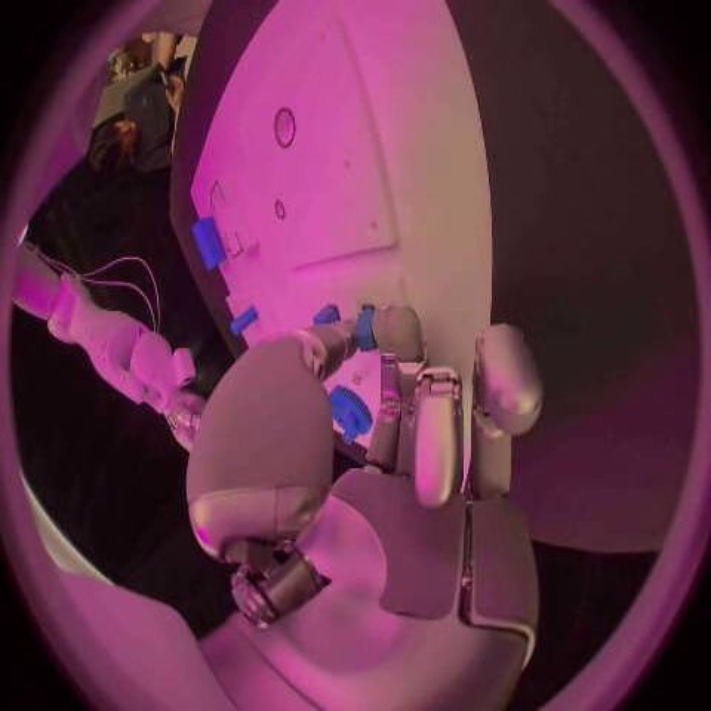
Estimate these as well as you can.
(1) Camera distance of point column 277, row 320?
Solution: approximately 235 millimetres
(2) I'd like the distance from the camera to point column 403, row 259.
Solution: approximately 109 millimetres
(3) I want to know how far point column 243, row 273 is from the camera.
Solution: approximately 235 millimetres
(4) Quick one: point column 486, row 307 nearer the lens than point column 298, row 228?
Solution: yep
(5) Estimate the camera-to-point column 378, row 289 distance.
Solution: approximately 127 millimetres
